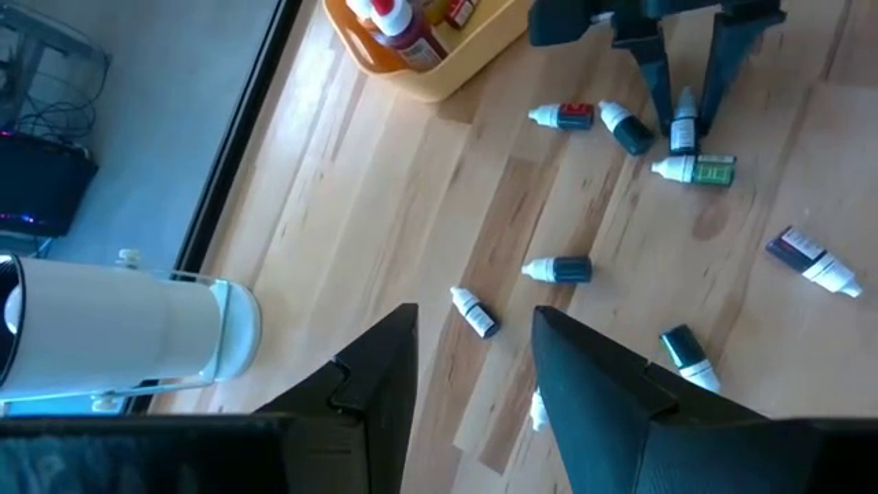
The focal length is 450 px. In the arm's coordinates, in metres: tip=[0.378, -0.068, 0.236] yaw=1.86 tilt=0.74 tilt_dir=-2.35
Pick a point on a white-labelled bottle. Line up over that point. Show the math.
White-labelled bottle: pixel (682, 122)
Going straight down, the gripper lands at: (591, 362)
Gap right in the image ≈ 0.075 m
Gap up in the image ≈ 0.152 m
Image right, in the arm's axes = (cos(yaw), sin(yaw)) = (cos(1.86), sin(1.86)) = (-0.285, 0.958)
Image up, in the arm's axes = (-sin(yaw), cos(yaw)) = (-0.958, -0.285)
Move = gap right * image right + gap up * image up = 0.075 * (-0.285, 0.958) + 0.152 * (-0.958, -0.285) = (-0.167, 0.029) m
Target = tip + move = (0.378, -0.068) + (-0.167, 0.029) = (0.211, -0.039) m
Distance to move = sqrt((-0.167)^2 + 0.029^2) = 0.169 m
Lined up before moving (within 0.02 m)? 0.169 >= 0.02, so no
